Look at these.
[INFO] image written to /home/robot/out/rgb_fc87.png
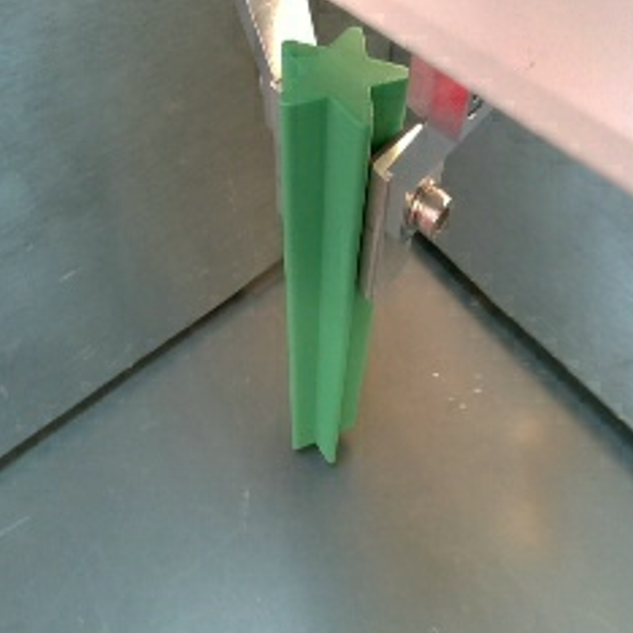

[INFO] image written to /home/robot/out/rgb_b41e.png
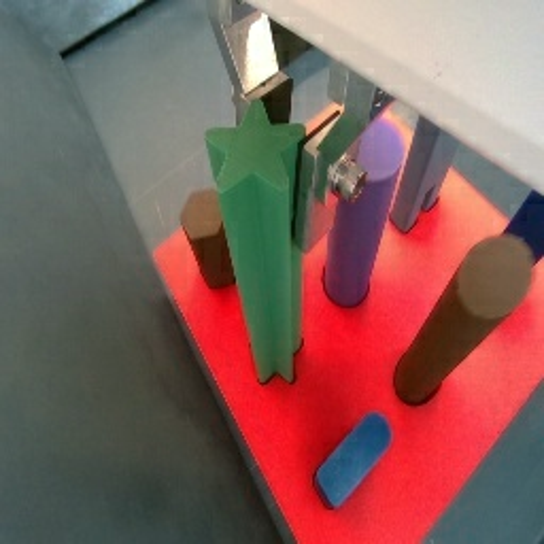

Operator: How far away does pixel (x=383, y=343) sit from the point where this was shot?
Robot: 0.227 metres.
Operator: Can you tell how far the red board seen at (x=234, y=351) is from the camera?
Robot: 0.235 metres.
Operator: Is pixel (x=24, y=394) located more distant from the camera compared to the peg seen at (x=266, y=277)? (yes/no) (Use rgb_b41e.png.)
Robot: Yes.
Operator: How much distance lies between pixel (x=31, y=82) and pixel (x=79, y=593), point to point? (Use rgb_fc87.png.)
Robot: 0.197 metres.
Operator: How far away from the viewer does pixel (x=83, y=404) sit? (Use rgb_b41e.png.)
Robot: 0.199 metres.
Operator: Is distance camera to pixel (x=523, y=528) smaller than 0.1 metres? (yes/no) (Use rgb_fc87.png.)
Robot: No.
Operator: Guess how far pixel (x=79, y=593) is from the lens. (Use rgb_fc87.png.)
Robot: 0.196 metres.
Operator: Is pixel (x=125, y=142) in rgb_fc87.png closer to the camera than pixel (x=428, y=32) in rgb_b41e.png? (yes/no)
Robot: No.
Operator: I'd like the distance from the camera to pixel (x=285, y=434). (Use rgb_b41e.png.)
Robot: 0.211 metres.
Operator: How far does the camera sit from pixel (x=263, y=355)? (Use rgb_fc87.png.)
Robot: 0.261 metres.
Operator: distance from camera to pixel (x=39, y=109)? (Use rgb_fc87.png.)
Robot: 0.223 metres.
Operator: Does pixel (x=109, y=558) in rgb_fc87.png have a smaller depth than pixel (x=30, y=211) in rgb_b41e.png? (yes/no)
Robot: Yes.
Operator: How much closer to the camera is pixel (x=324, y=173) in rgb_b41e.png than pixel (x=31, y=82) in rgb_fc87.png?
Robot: 0.107 metres.
